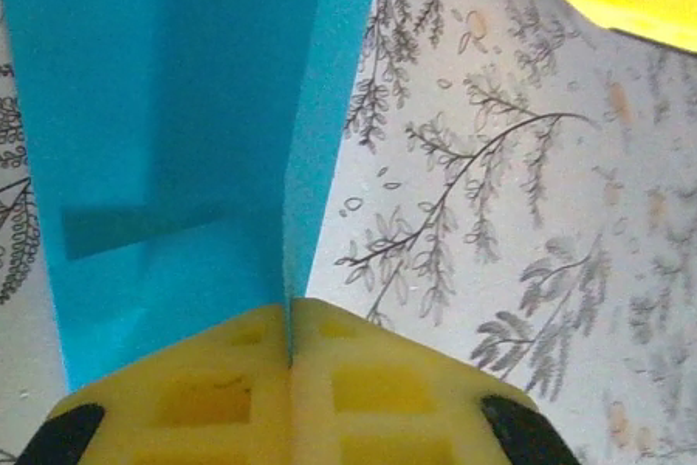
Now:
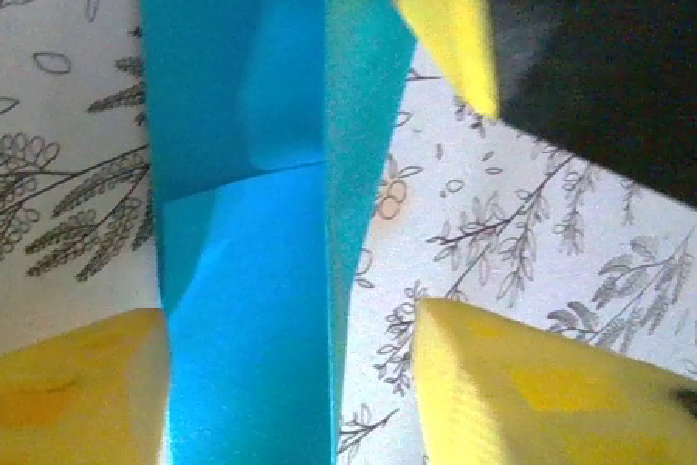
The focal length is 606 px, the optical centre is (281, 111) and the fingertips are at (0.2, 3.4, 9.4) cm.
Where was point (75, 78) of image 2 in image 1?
out of view
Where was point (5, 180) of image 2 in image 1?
out of view
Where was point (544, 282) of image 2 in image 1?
[467, 295]
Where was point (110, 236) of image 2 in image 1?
out of view
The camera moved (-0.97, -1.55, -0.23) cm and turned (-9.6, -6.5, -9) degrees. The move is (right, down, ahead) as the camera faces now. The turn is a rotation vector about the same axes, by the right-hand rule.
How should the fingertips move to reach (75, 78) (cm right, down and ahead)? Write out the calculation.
In image 1: out of view, so can't triangulate
Estimated depth ≈ 9.1 cm
Right of the camera = (x - centre x) * depth / focal length = (75 - 281) * 9.1 / 606 = -3.1 cm
Down from the camera = (y - centre y) * depth / focal length = (78 - 111) * 9.1 / 606 = -0.5 cm
Offset = (right, down, depth) - fingertips = (-3.1, -0.5, 9.1) - (0.2, 3.4, 9.4) = (-3.3, -3.9, -0.3) cm
Is that point where the fingertips would close? no
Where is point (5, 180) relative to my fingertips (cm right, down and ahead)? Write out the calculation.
In image 1: out of view, so can't triangulate
Estimated depth ≈ 8.7 cm
Right of the camera = (x - centre x) * depth / focal length = (5 - 281) * 8.7 / 606 = -4.0 cm
Down from the camera = (y - centre y) * depth / focal length = (180 - 111) * 8.7 / 606 = 1.0 cm
Offset = (right, down, depth) - fingertips = (-4.0, 1.0, 8.7) - (0.2, 3.4, 9.4) = (-4.2, -2.4, -0.7) cm
Is that point where the fingertips would close? no
